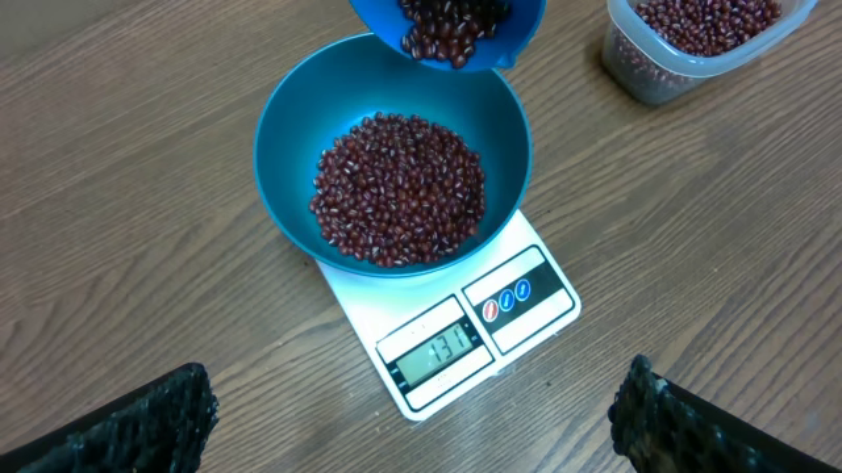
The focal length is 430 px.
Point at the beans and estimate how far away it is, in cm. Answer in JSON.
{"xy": [399, 187], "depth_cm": 30.1}
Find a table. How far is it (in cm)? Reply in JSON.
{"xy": [132, 197], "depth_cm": 35.9}
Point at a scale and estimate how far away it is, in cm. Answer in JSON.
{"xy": [528, 296], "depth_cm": 31.6}
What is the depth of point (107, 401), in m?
0.306
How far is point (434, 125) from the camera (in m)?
0.325
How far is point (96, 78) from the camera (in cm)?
39.8
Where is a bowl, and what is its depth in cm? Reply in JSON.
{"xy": [284, 118], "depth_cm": 28.2}
